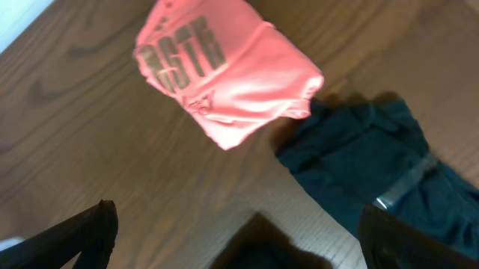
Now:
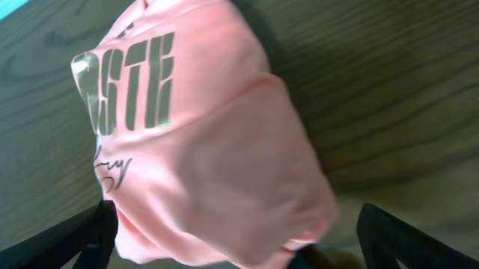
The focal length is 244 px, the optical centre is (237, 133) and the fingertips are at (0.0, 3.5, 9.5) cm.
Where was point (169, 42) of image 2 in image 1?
[203, 21]
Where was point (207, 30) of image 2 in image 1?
[224, 7]
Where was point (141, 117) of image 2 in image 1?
[207, 67]
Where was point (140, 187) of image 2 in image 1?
[226, 101]
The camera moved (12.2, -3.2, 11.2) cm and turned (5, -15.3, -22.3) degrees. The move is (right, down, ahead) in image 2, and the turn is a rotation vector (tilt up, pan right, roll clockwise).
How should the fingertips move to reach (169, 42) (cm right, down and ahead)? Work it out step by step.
Match in image 1: (203, 21)
Lens distortion: small
With the camera's turn undone = (203, 21) rotated by (-5, 15.3, 22.3) degrees = (308, 52)
Shift in x = 308 − 169 = 139 px
Pixels from centre = 308 − 237 = 71 px
Depth = (focal length × move right − pixels from centre × move ahead) / shift = (244 × 12.2 − 71 × 11.2) / 139 = (2976.8 − 795.2) / 139 = 2181.6 / 139 = 15.7 cm
Right of the camera = (x − centre x) × depth / focal length = (169 − 237) × 15.7 / 244 = -4.4 cm
Down from the camera = (y − centre y) × depth / focal length = (42 − 133) × 15.7 / 244 = -5.9 cm
Offset = (right, down, depth) − fingertips = (-4.4, -5.9, 15.7) − (0.0, 3.5, 9.5) = (-4.4, -9.4, 6.2) cm
Between the fingers? no
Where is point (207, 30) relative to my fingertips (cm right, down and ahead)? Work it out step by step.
Match in image 1: (224, 7)
Lens distortion: small
With the camera's turn undone = (224, 7) rotated by (-5, 15.3, 22.3) degrees = (333, 44)
Shift in x = 333 − 207 = 126 px
Pixels from centre = 333 − 237 = 96 px
Depth = (focal length × move right − pixels from centre × move ahead) / shift = (244 × 12.2 − 96 × 11.2) / 126 = (2976.8 − 1075.2) / 126 = 1901.6 / 126 = 15.1 cm
Right of the camera = (x − centre x) × depth / focal length = (207 − 237) × 15.1 / 244 = -1.9 cm
Down from the camera = (y − centre y) × depth / focal length = (30 − 133) × 15.1 / 244 = -6.4 cm
Offset = (right, down, depth) − fingertips = (-1.9, -6.4, 15.1) − (0.0, 3.5, 9.5) = (-1.9, -9.9, 5.6) cm
Between the fingers? no
